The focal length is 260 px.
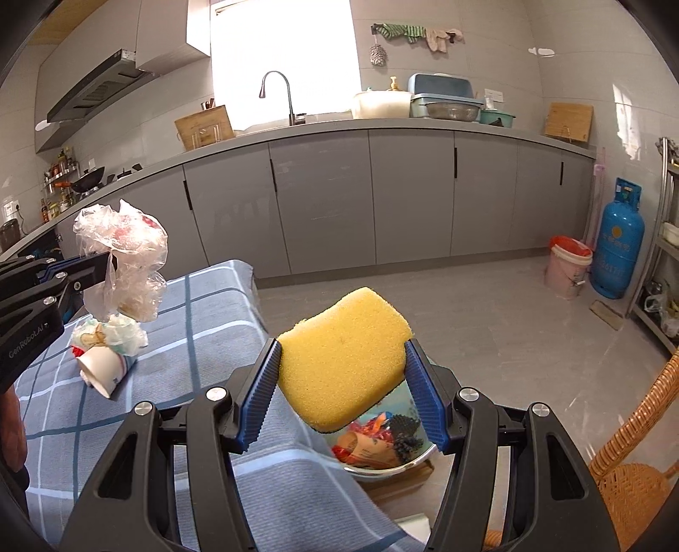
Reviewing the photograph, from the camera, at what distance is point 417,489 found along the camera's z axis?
456mm

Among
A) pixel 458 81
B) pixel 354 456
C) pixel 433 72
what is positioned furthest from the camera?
pixel 433 72

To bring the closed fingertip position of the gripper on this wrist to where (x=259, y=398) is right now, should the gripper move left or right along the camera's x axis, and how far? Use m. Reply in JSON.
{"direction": "left", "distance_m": 0.030}

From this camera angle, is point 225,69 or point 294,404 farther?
point 225,69

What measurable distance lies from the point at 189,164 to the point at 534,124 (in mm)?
2375

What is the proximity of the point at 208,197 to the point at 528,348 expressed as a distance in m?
1.506

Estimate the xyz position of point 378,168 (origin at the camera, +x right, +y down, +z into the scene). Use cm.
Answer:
(16.7, -47.8, 106.0)

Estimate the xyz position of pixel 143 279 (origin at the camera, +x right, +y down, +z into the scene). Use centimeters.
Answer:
(-12.0, 0.0, 12.7)

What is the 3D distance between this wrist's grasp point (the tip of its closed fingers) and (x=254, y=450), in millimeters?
141

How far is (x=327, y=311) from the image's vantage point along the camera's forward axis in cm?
13.3

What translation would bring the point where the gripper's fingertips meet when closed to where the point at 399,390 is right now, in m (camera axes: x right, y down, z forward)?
(0.108, 0.169, 0.315)

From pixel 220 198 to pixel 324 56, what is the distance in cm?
110.8

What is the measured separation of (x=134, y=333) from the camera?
8.92 inches

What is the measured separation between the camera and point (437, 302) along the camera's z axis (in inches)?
44.13

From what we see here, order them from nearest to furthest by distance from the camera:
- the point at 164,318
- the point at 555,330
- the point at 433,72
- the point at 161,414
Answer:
1. the point at 161,414
2. the point at 164,318
3. the point at 555,330
4. the point at 433,72

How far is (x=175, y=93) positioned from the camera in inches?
45.99

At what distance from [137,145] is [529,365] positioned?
258.5cm

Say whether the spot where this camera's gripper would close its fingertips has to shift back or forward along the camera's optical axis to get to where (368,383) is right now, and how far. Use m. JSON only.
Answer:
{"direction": "back", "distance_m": 0.023}

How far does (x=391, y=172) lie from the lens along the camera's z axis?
42.12 inches

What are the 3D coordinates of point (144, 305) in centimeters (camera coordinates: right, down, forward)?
(-12.1, 1.6, 12.9)

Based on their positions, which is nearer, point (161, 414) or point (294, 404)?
point (161, 414)

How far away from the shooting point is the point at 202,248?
3.886 ft

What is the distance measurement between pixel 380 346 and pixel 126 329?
281 millimetres

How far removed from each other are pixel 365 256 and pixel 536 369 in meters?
0.924

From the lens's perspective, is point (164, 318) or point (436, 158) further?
point (436, 158)

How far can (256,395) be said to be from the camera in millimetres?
81

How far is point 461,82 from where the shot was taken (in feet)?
3.613
